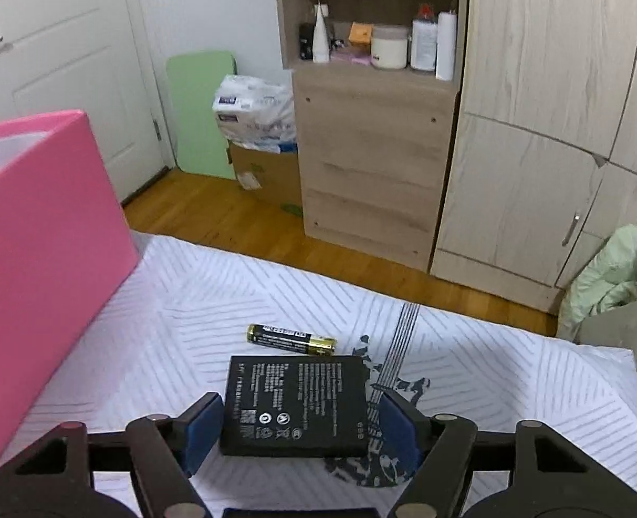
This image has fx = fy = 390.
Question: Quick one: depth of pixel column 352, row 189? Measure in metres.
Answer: 1.207 metres

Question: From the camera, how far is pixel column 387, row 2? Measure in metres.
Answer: 1.011 metres

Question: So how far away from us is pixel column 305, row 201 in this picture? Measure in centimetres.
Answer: 132.2 centimetres

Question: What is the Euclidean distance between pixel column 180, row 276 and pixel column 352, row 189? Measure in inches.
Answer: 40.1 inches

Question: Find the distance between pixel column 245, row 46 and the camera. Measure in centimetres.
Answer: 137.6 centimetres

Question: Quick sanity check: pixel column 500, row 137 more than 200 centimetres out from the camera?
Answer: nope

